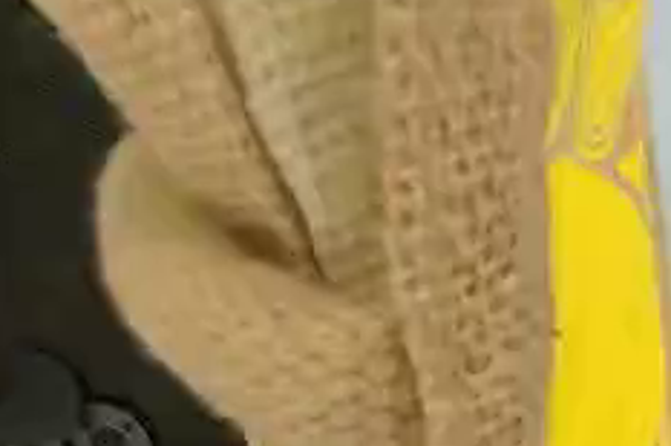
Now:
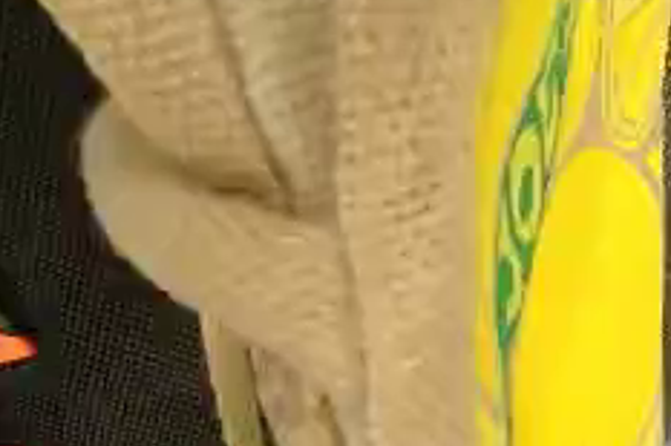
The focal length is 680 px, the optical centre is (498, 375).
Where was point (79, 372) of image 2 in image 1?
out of view
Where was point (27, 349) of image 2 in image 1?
out of view
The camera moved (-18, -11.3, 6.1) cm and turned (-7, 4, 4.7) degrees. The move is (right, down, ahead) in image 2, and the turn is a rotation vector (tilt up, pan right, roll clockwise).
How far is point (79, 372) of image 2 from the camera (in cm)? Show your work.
In image 1: out of view, so can't triangulate
Depth by eye ~ 37.1 cm
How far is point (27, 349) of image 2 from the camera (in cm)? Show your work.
In image 1: out of view, so can't triangulate
Depth by eye ~ 35.7 cm
